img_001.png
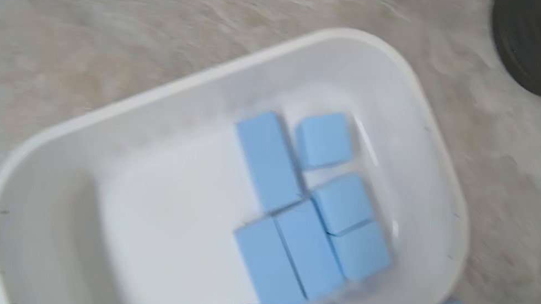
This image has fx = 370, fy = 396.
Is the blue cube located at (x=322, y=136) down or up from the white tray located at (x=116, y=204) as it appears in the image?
up
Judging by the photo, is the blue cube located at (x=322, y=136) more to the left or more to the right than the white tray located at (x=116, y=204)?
right
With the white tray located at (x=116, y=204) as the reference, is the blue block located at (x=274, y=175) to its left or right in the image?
right
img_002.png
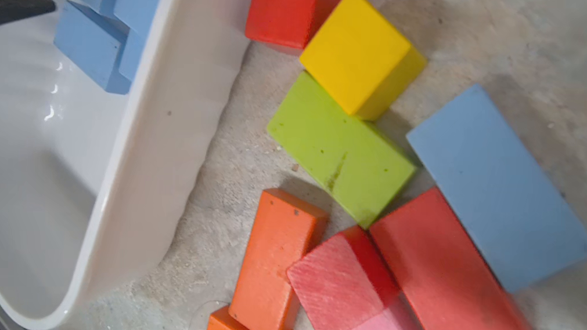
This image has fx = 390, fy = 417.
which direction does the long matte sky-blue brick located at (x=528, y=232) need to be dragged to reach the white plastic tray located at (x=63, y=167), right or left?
left
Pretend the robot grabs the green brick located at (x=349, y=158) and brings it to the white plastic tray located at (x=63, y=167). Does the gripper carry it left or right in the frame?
left
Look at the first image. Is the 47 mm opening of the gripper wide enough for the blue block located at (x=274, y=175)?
Yes.
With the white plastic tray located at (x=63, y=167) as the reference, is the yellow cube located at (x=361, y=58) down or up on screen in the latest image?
up
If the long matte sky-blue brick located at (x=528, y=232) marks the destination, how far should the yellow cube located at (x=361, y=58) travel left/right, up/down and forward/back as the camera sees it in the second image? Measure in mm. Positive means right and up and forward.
52, -55, -10
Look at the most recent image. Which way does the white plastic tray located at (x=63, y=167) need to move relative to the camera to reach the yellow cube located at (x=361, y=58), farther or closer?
closer
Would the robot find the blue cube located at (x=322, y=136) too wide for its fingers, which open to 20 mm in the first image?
Yes.
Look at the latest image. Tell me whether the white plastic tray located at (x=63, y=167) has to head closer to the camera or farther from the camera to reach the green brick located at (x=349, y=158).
closer
